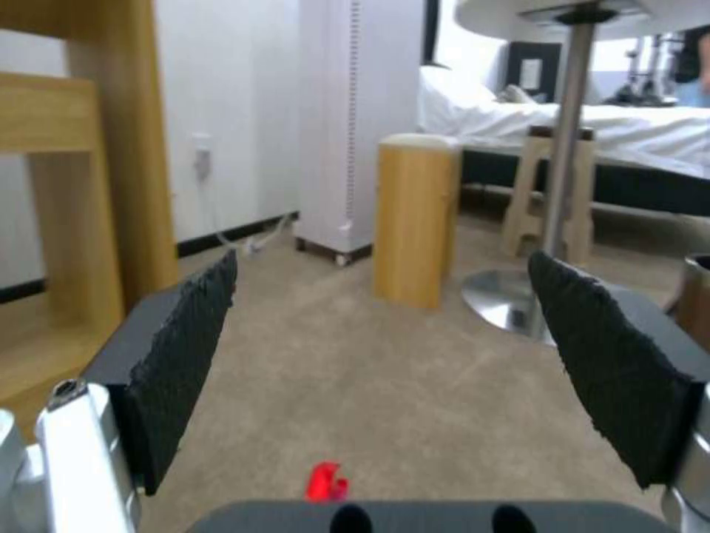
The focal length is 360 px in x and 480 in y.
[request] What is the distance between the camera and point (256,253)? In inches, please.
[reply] Around 62.0 inches.
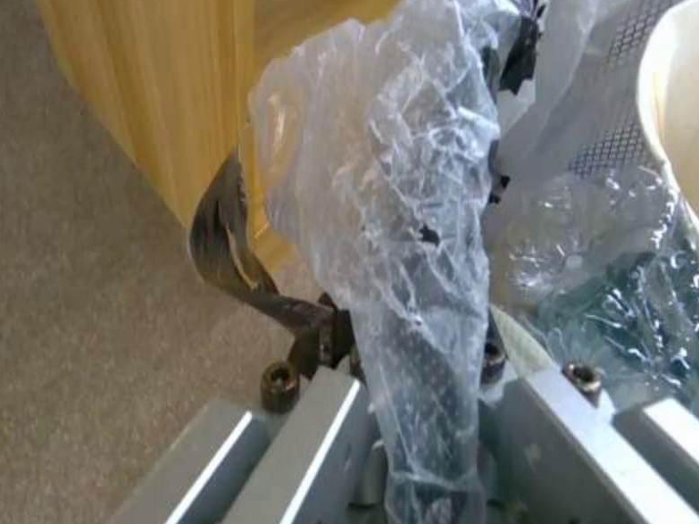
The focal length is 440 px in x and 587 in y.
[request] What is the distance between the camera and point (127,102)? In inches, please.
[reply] Around 19.8 inches.
